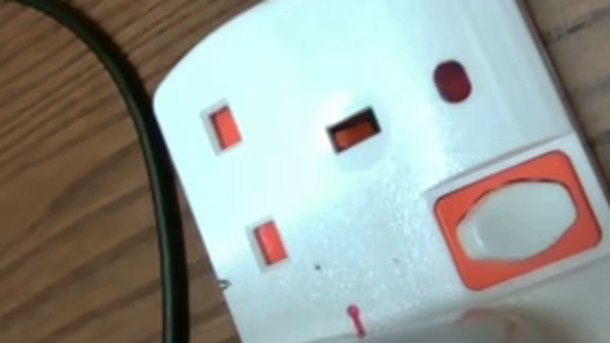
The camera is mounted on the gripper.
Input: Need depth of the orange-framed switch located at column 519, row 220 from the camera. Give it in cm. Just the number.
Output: 10.7
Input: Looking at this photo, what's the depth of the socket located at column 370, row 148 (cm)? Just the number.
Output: 11.4
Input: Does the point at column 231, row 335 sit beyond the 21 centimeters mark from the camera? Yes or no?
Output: no
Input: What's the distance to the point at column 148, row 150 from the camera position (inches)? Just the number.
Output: 6.4
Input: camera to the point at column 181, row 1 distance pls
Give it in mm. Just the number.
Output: 161
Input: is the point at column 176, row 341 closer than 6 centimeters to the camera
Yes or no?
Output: no
